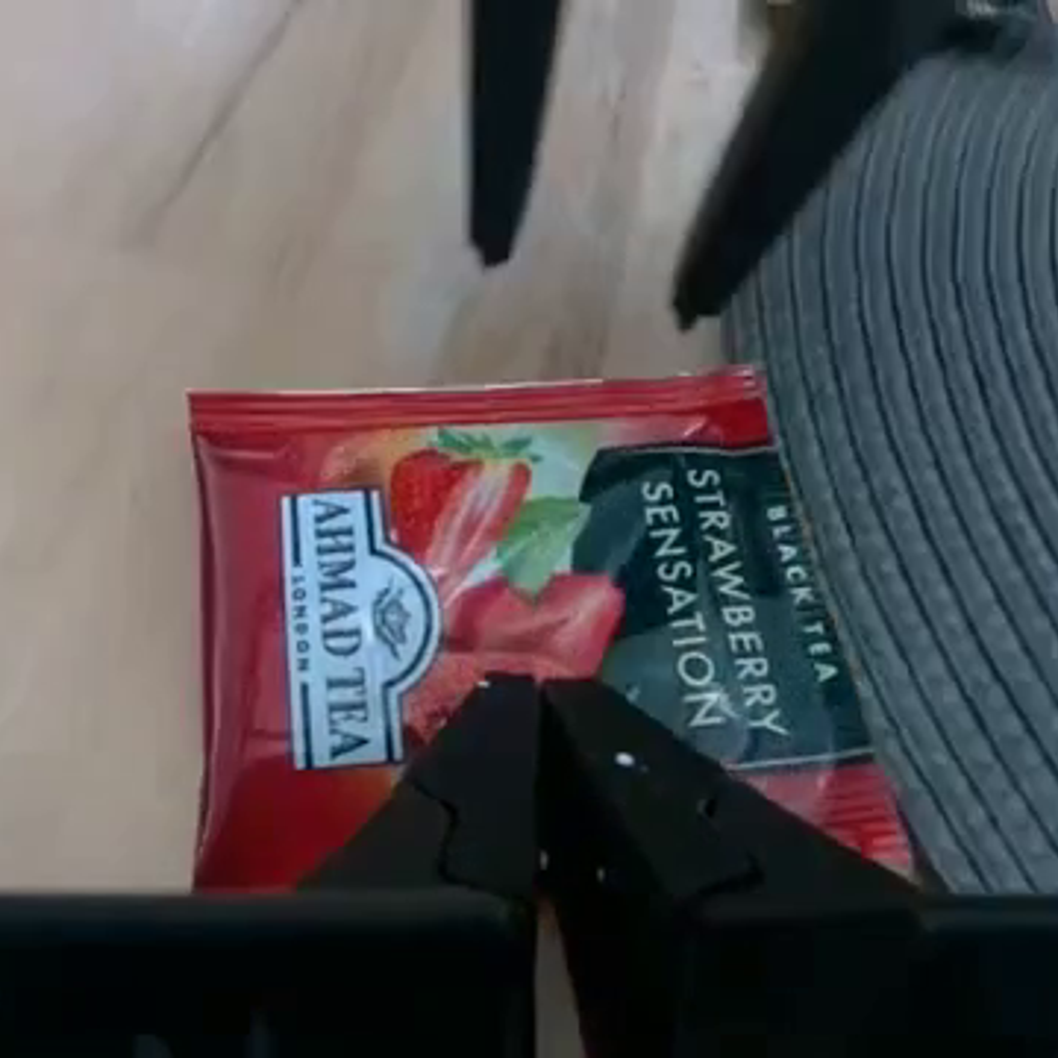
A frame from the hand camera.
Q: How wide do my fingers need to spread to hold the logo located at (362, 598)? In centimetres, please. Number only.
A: 1.7
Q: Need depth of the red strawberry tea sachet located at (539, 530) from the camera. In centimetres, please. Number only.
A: 11.6
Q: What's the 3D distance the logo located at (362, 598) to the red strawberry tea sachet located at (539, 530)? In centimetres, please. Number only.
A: 2.3
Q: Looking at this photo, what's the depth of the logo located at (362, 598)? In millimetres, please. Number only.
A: 110
